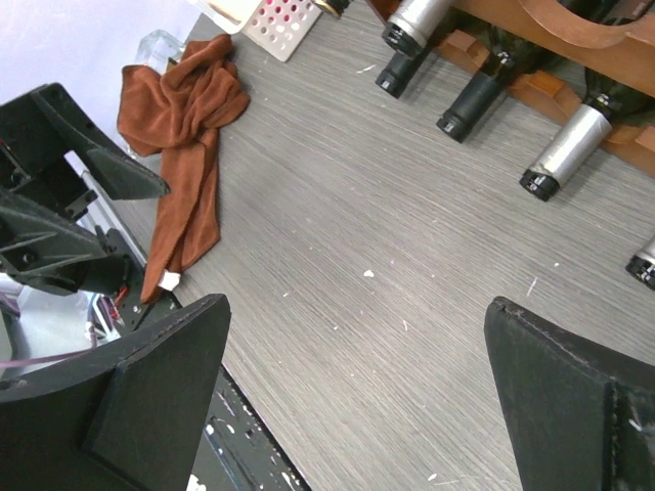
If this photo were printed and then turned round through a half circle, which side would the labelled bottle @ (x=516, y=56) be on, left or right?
Left

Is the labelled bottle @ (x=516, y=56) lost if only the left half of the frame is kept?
Yes

